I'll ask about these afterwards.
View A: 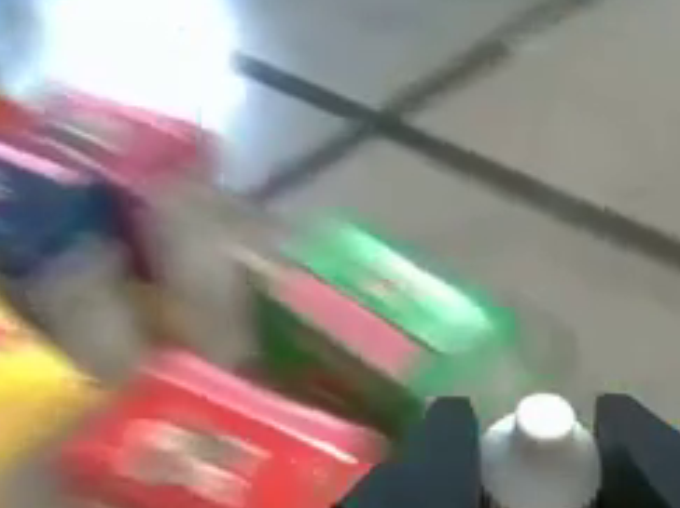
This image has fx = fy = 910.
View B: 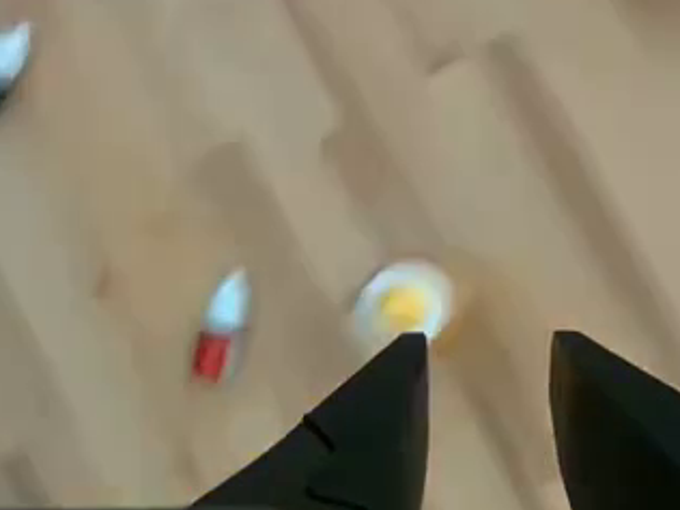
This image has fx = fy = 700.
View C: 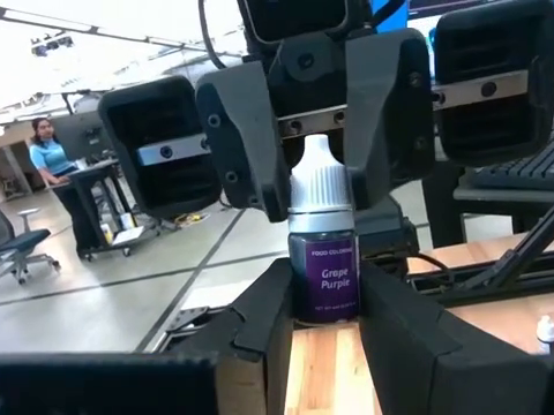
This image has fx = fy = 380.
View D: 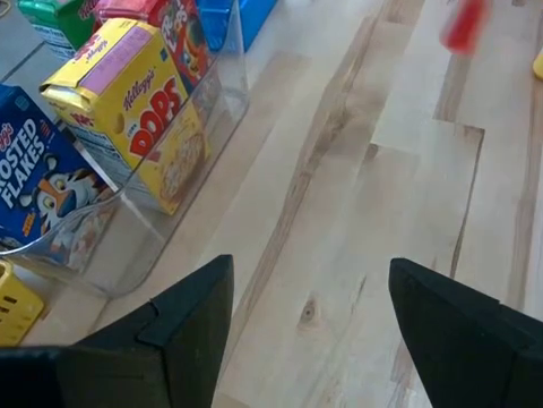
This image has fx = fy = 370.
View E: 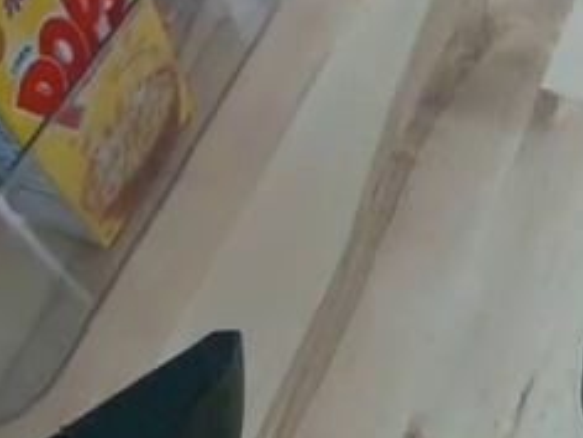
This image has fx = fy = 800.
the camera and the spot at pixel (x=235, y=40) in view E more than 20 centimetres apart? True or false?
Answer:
true
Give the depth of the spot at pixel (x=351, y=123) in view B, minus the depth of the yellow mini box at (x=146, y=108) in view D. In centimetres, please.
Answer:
8.3 centimetres
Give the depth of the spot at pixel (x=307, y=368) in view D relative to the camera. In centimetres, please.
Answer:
22.9 centimetres
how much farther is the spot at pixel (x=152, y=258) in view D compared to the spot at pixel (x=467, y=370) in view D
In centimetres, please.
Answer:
21.7 centimetres
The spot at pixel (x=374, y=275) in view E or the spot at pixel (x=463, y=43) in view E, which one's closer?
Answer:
the spot at pixel (x=374, y=275) in view E
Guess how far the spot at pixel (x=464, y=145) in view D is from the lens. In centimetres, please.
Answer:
30.0 centimetres
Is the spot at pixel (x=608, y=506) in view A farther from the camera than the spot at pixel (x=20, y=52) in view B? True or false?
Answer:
false
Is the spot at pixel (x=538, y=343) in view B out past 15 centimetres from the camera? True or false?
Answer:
true
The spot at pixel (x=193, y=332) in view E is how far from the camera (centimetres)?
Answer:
28.3 centimetres
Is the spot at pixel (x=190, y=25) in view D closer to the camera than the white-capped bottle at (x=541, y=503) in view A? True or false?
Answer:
false
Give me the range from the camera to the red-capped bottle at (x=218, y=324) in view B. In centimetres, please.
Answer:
31.7 centimetres
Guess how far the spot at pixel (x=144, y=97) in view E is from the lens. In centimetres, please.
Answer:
29.5 centimetres
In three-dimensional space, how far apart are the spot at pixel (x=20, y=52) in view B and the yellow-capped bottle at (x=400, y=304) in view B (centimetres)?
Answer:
21.2 centimetres
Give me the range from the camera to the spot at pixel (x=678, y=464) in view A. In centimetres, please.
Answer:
8.1 centimetres
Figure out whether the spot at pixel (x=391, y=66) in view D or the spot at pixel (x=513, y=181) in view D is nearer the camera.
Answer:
the spot at pixel (x=513, y=181) in view D
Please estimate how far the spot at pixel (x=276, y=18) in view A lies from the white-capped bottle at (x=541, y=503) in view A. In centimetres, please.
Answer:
269.4 centimetres
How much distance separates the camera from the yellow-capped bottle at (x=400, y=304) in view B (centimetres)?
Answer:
31.0 centimetres
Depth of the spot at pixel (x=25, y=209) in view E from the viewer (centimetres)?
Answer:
29.1 centimetres
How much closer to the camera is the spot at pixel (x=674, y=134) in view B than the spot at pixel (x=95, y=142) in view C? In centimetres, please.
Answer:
369.4 centimetres
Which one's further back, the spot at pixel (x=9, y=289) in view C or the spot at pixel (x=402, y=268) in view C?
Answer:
the spot at pixel (x=9, y=289) in view C
